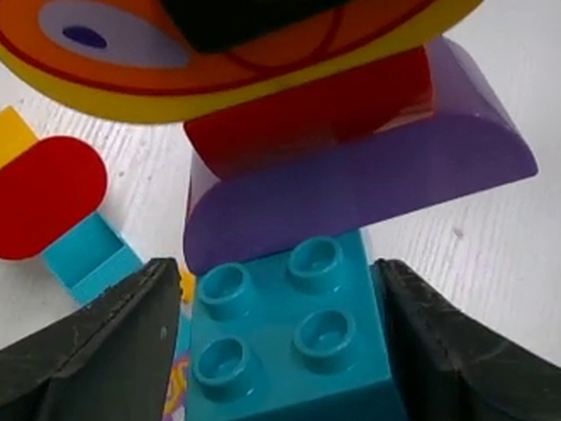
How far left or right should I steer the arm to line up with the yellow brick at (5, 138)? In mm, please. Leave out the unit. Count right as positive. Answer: -117
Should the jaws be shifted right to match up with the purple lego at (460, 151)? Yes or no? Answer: yes
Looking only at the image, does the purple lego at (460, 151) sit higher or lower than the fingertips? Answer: higher
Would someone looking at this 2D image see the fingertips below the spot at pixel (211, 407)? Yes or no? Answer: no
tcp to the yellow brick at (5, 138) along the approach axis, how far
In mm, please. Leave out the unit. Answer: 115
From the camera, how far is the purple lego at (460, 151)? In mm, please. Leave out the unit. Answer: 106
